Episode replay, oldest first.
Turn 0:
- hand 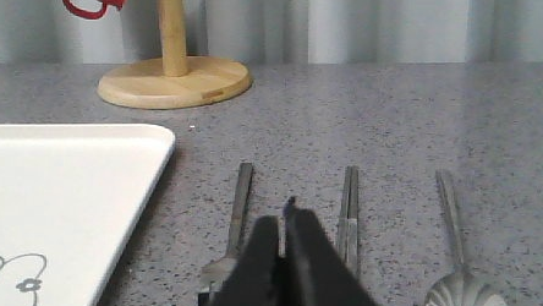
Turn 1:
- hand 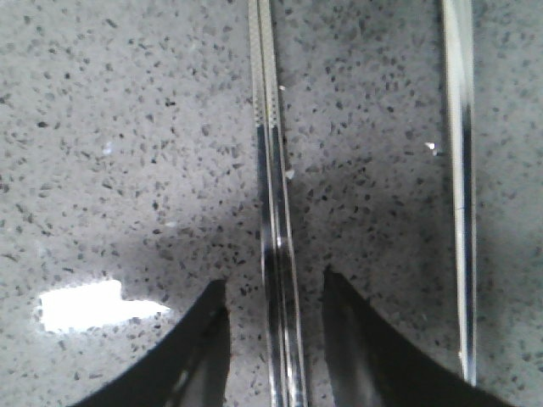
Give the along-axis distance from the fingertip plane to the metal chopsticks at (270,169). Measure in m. Something like 0.030 m.
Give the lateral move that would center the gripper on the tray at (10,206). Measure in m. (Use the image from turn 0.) 0.167 m left.
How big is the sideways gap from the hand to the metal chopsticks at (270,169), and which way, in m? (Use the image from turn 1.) Roughly 0.003 m left for the metal chopsticks at (270,169).
